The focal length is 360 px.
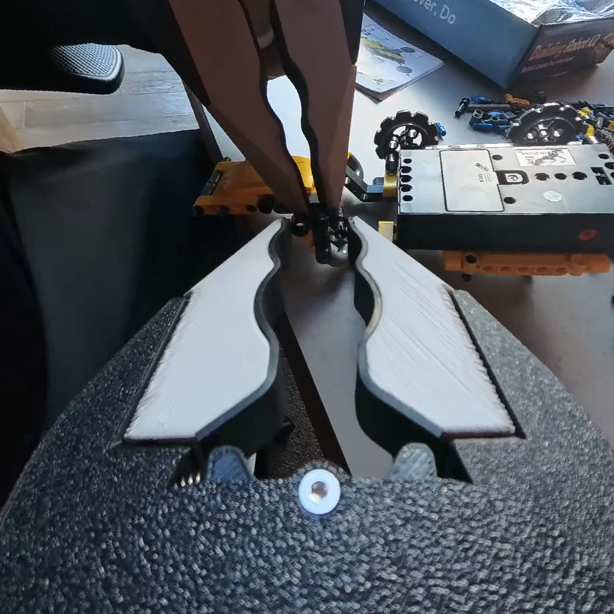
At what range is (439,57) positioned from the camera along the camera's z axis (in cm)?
35.0

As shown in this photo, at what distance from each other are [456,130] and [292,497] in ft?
1.045

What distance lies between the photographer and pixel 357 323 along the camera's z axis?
0.184m

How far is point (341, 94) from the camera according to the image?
5.23 inches

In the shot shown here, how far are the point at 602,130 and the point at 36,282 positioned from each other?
483 millimetres

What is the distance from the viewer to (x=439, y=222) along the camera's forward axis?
16.2cm

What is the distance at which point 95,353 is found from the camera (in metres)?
0.254

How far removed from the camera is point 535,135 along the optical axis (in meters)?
0.188

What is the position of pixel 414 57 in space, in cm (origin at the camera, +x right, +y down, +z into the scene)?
(11.3, -26.3, 34.0)

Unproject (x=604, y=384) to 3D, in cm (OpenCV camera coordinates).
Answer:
(15.1, 3.7, 18.5)

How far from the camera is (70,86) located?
29.8 cm

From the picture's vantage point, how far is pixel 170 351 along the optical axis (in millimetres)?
82

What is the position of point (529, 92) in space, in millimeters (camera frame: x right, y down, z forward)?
(228, -223, 333)

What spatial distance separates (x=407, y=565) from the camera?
4.9 cm

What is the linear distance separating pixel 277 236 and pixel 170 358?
5.6cm

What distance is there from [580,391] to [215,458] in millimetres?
192

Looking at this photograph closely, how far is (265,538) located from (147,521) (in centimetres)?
1.6

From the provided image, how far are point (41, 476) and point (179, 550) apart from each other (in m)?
0.028
